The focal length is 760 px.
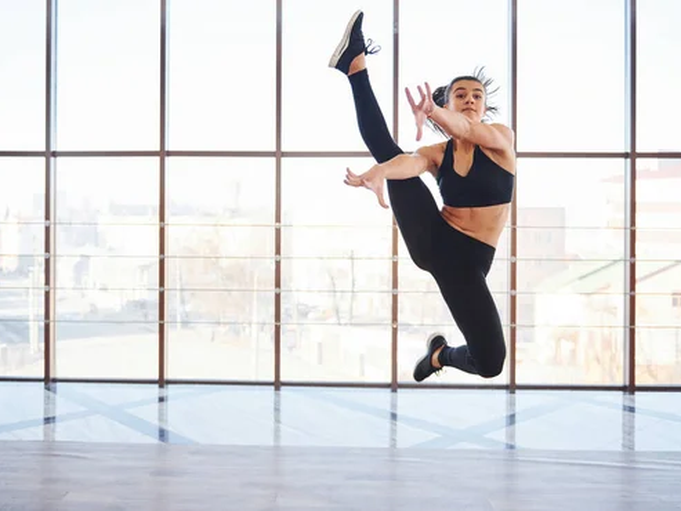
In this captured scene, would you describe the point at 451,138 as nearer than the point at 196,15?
Yes

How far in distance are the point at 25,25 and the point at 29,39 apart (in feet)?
0.35

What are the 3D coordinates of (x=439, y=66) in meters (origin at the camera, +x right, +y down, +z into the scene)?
(0.74, -1.40, 5.66)

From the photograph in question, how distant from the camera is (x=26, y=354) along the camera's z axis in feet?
19.4

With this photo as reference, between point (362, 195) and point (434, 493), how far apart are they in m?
2.85

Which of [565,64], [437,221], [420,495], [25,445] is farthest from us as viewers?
[565,64]

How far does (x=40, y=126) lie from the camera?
583 centimetres

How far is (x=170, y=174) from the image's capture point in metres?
5.79

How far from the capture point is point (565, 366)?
5753 mm

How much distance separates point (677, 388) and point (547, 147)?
6.80 ft

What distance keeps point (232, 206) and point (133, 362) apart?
4.68 ft

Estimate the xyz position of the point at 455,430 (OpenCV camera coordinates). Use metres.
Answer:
(0.69, 1.06, 4.61)

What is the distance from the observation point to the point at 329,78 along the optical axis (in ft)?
18.7

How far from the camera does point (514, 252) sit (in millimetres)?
5608

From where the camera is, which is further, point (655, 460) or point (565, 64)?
point (565, 64)

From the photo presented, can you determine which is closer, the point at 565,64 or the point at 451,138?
the point at 451,138

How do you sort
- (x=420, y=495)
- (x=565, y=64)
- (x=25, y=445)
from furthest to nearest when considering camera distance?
(x=565, y=64)
(x=25, y=445)
(x=420, y=495)

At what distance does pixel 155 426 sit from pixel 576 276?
10.4 feet

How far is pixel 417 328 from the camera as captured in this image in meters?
5.73

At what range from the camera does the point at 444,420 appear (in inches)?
191

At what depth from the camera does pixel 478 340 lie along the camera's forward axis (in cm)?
267

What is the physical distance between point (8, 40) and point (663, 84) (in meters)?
4.93

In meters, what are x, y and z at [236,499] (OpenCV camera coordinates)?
(-0.44, 1.04, 3.28)
